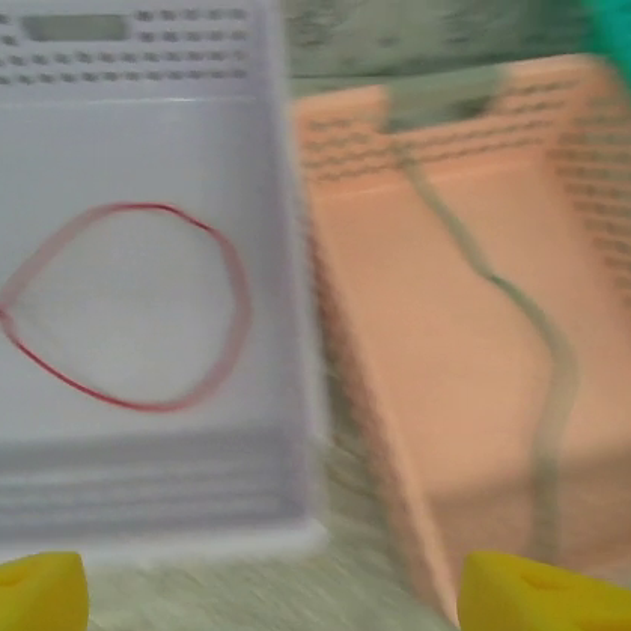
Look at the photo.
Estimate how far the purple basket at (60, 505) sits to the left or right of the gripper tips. 116 millimetres left to line up with the purple basket at (60, 505).
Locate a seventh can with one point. No seventh can in view, so I can't say.
